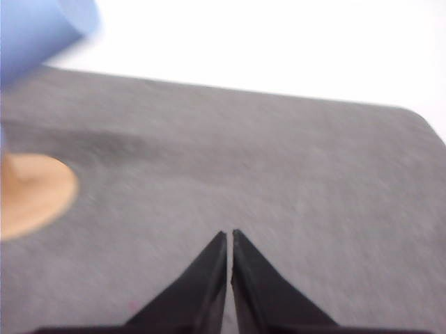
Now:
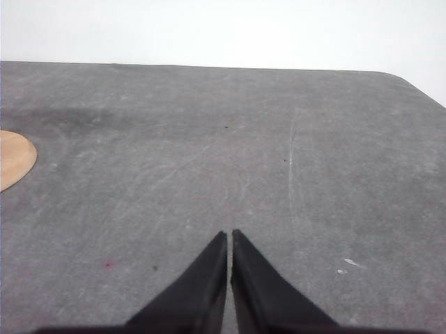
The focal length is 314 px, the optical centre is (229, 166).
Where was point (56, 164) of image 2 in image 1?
[92, 196]
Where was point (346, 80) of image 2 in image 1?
[367, 116]
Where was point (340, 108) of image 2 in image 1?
[355, 152]
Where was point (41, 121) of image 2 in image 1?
[81, 145]
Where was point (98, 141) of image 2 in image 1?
[130, 172]
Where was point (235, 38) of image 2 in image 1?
[263, 66]
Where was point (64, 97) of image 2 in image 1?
[101, 117]
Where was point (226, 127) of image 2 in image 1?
[244, 165]
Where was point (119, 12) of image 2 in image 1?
[156, 34]
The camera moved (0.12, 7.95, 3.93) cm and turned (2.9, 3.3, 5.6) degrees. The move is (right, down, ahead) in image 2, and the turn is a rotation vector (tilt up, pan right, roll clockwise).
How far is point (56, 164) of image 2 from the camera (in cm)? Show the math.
Match in image 1: (92, 196)
Lens distortion: small
Corrected for the turn = (92, 196) rotated by (-2.9, -3.3, -5.6) degrees = (73, 228)
Shift in y = 228 − 164 = 64 px
Pixels from centre = 228 − 166 = 62 px
Depth = (focal length × move down − pixels from centre × move ahead) ÷ shift = (314 × 7.95 − 62 × 3.93) ÷ 64 = (2496.3 − 243.66) ÷ 64 = 2252.64 ÷ 64 = 35.2 cm
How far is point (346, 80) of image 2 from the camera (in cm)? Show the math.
Match in image 1: (367, 116)
Lens distortion: small
Corrected for the turn = (367, 116) rotated by (-2.9, -3.3, -5.6) degrees = (340, 121)
Shift in y = 121 − 80 = 41 px
Pixels from centre = 121 − 166 = -45 px
Depth = (focal length × move down − pixels from centre × move ahead) ÷ shift = (314 × 7.95 − (-45) × 3.93) ÷ 41 = (2496.3 − (-176.85)) ÷ 41 = 2673.15 ÷ 41 = 65.2 cm
